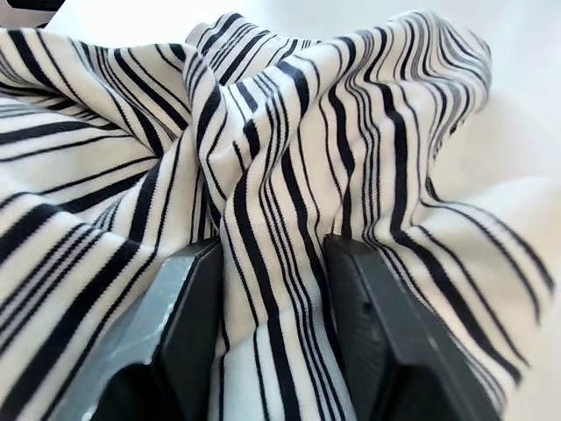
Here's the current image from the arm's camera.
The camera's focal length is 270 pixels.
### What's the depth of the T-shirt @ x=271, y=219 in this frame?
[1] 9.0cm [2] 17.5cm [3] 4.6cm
1

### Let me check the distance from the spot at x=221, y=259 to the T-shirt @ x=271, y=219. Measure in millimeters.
21mm

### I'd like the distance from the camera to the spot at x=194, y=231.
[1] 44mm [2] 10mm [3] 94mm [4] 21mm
3

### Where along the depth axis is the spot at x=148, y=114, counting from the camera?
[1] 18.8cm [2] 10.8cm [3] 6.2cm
2

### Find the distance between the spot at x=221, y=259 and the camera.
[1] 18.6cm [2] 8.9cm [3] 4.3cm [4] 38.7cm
2

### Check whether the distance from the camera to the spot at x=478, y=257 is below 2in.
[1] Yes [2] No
2

